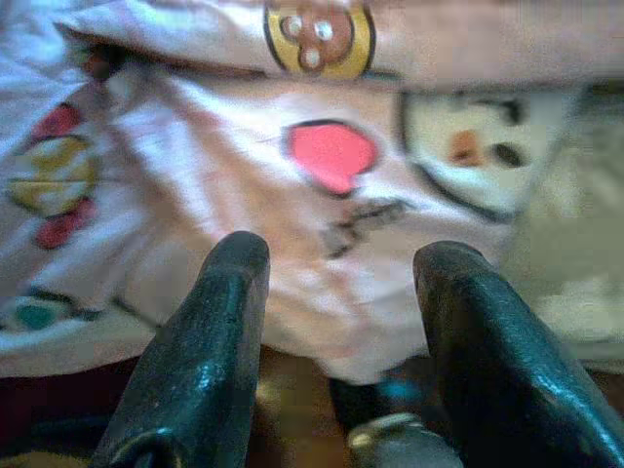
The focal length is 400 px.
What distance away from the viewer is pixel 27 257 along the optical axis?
0.304m

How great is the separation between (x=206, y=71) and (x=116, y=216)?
12.4 centimetres

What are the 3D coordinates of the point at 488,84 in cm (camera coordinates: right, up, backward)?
(12.1, 10.0, -26.8)

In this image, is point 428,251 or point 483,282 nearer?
point 483,282

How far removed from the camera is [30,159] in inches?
11.99

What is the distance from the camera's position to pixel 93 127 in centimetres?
29.9

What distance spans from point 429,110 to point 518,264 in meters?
0.127

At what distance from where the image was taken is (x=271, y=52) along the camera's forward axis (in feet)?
0.839

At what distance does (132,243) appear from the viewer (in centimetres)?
28.9

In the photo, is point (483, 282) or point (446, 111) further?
point (446, 111)

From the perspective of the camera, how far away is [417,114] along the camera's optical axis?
26.1cm

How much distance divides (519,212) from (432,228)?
0.058 m

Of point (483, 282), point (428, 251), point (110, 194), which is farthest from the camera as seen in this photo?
point (110, 194)

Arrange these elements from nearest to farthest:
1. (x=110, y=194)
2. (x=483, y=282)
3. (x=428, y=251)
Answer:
(x=483, y=282) → (x=428, y=251) → (x=110, y=194)

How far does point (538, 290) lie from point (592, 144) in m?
0.110

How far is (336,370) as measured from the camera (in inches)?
11.32

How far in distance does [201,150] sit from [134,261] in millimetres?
98

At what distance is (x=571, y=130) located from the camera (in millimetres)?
280

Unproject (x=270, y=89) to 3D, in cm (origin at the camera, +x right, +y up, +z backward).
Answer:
(-2.7, 9.4, -26.1)

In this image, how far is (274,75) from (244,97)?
26 millimetres

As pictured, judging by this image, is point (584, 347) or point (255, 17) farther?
point (584, 347)

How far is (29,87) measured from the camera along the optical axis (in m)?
0.317

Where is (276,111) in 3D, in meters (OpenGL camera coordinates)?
(-0.024, 0.080, -0.266)
